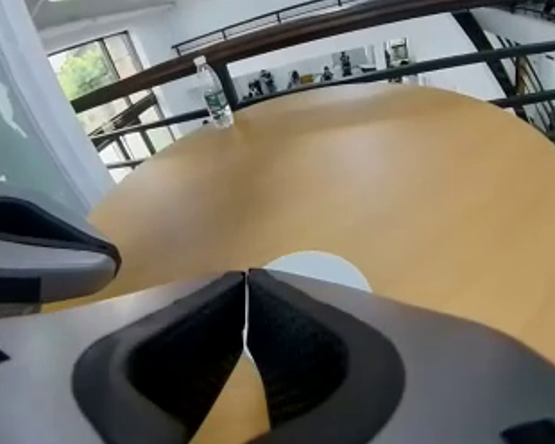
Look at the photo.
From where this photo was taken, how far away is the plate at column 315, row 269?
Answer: Estimated at 34.4 centimetres.
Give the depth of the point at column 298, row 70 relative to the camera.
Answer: It's about 497.3 centimetres away.
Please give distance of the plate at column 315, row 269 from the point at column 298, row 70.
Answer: Around 560.5 centimetres.
